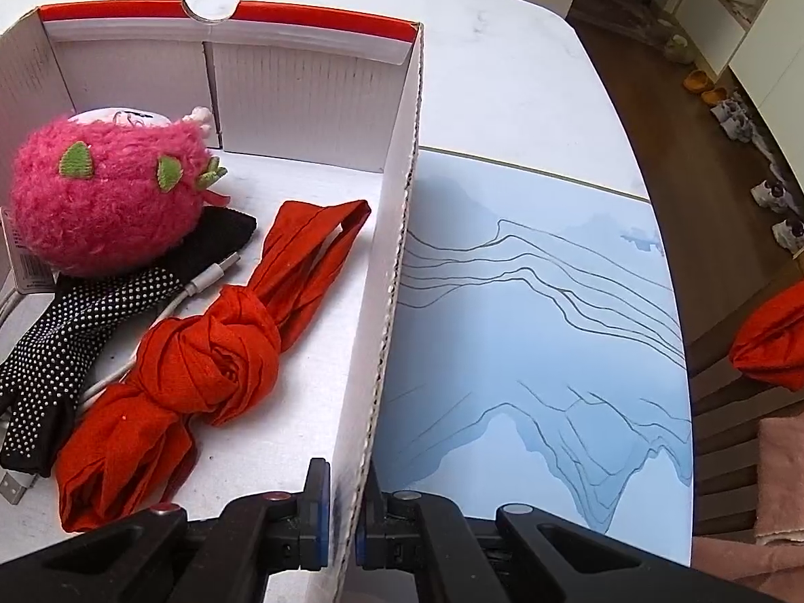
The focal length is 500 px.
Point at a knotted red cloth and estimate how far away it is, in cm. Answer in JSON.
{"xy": [214, 364], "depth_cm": 18.4}
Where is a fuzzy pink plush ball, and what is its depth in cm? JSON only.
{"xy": [104, 223], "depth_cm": 17.1}
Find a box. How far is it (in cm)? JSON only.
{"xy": [312, 94], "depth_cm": 22.1}
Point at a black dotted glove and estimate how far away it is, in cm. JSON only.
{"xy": [40, 370], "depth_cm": 18.0}
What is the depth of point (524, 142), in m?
0.288
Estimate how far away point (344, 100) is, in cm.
21.9
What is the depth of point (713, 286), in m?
1.249
